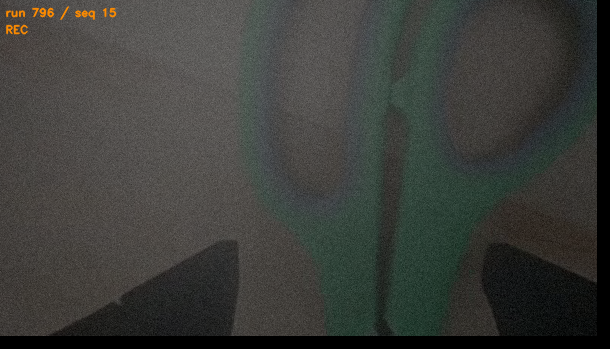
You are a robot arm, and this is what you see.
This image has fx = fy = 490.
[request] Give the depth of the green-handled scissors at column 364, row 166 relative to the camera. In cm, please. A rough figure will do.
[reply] Estimated at 9 centimeters.
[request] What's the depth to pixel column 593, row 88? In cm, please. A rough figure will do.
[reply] I'd say 9 centimeters.
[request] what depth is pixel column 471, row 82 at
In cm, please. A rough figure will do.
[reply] Approximately 10 centimeters.
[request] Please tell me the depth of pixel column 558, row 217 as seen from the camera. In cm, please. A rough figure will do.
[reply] Its depth is about 10 centimeters.
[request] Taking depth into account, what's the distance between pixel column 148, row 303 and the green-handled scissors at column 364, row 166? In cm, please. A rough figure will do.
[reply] The distance is about 5 centimeters.
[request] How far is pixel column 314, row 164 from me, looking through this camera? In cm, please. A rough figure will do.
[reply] It's roughly 11 centimeters from the lens.
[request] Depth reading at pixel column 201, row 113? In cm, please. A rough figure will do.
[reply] 11 centimeters or so.
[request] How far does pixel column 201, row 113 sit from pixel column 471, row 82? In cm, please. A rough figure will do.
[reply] Best guess: 6 centimeters.
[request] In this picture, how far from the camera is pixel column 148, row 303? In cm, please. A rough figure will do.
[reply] Estimated at 7 centimeters.
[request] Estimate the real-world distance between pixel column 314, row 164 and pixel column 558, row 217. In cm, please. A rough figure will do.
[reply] I get 5 centimeters.
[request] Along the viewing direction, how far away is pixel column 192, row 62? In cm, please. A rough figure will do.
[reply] 11 centimeters from the camera.
